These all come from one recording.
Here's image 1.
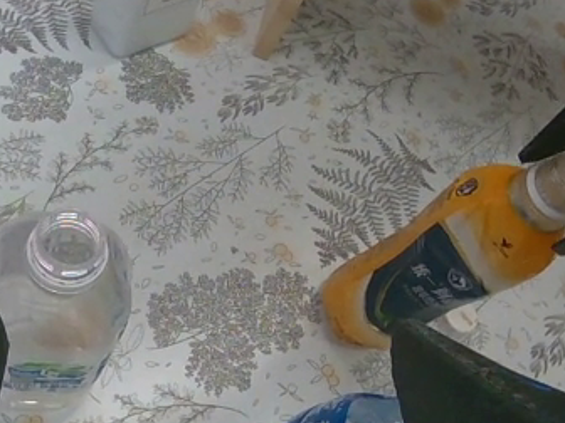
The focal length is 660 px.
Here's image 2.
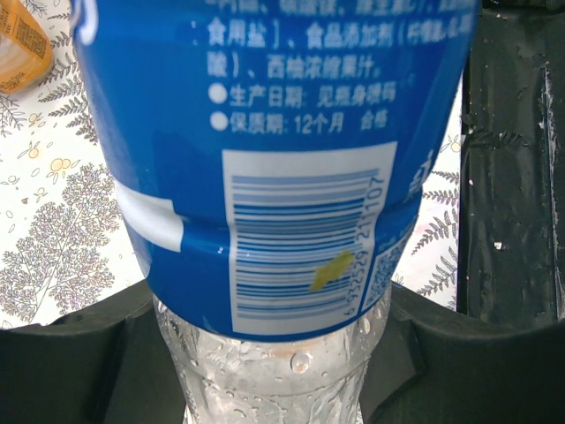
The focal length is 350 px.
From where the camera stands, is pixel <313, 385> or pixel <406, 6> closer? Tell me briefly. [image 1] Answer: Pixel <313, 385>, by the look of it.
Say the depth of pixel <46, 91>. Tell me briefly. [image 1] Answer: 48.3 cm or so.
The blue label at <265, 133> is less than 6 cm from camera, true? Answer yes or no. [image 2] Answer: Yes.
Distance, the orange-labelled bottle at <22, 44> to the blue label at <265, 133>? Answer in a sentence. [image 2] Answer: They're about 33.0 cm apart.
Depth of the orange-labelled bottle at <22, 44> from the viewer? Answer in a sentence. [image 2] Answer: It's 27.3 cm away.
